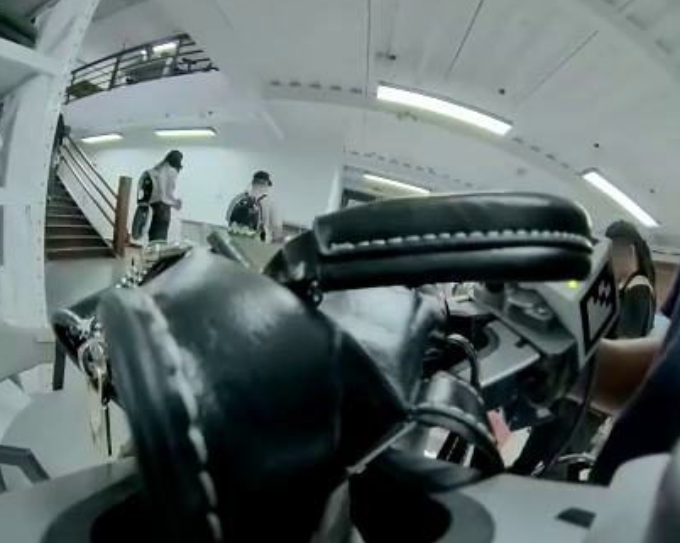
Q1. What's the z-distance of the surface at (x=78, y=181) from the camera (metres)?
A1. ~3.167 m

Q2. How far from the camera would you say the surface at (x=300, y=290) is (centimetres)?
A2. ~9.0 cm

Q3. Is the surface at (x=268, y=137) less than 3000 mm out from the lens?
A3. no

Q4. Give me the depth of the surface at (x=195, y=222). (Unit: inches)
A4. ~167.4 in

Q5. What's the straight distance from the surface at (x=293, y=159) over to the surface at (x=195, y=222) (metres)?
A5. ~2.147 m

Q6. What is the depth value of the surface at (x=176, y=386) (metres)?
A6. ~0.050 m

